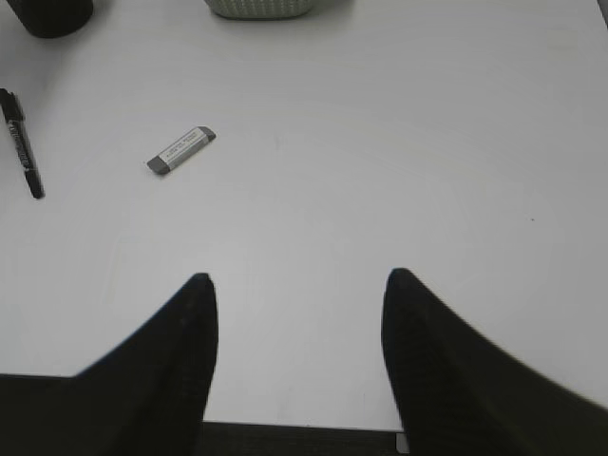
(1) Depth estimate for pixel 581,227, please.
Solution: 14 in
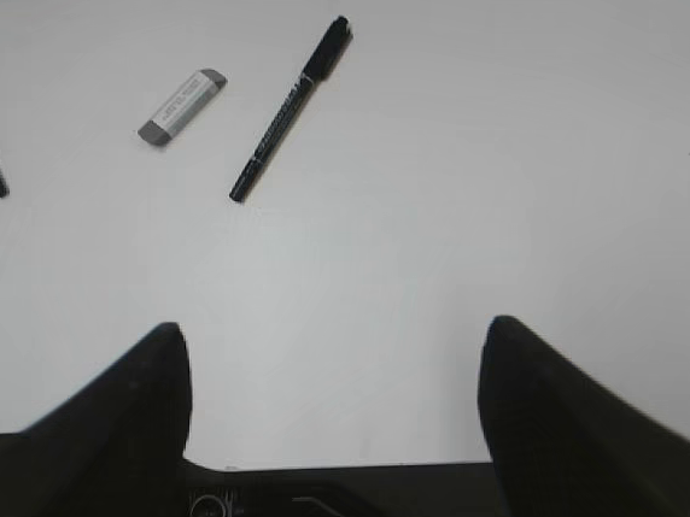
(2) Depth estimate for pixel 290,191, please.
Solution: 14 in
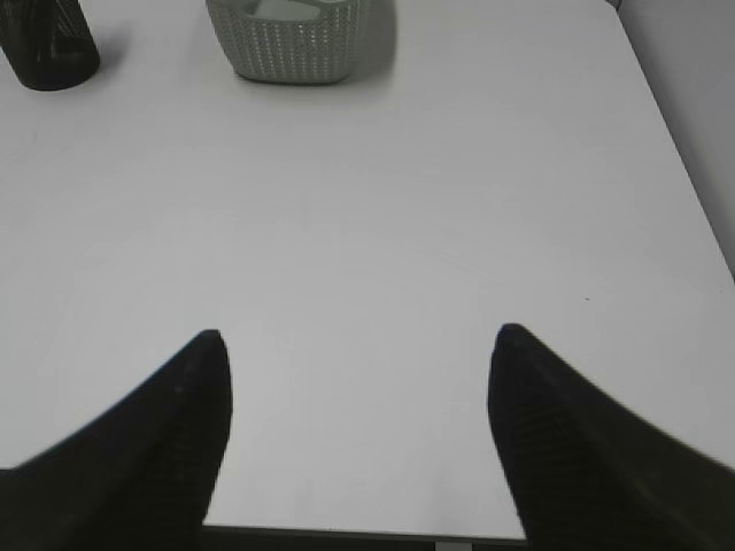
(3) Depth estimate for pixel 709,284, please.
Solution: 16 in
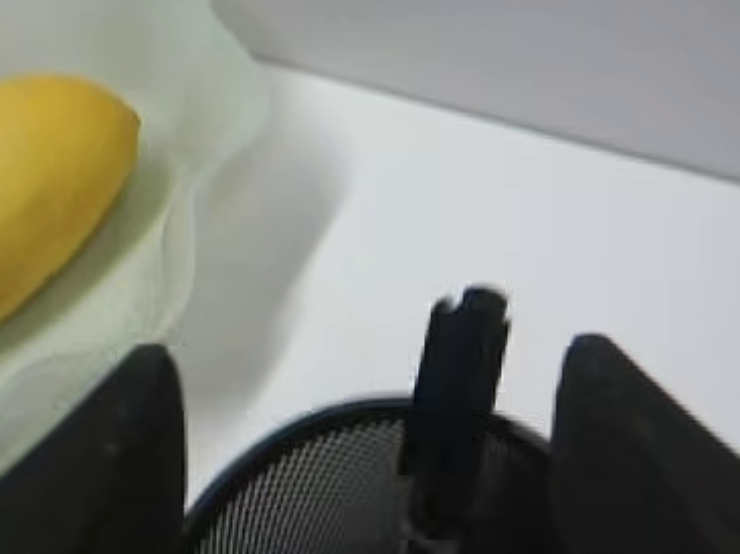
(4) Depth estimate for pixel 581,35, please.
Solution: 11 in
